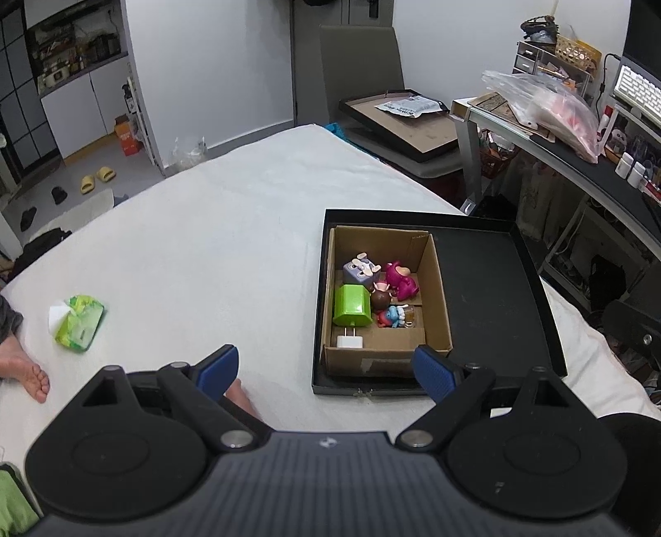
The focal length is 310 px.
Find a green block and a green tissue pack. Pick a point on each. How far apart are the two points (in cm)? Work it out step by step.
Green block: at (351, 306), depth ≈ 41.5 cm
Green tissue pack: at (79, 322), depth ≈ 40.1 cm
Gap across the image ≈ 46.6 cm
Depth gap = 41.5 − 40.1 = 1.4 cm
Distance = √(gap across the image² + depth gap²) = √(46.6² + 1.4²) = 46.6 cm
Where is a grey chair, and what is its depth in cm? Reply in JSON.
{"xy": [360, 70], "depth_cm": 92.2}
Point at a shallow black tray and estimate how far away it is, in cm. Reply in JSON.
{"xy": [496, 289], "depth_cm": 49.3}
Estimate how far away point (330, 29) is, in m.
0.785
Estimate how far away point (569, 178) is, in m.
0.413
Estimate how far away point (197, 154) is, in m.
1.457
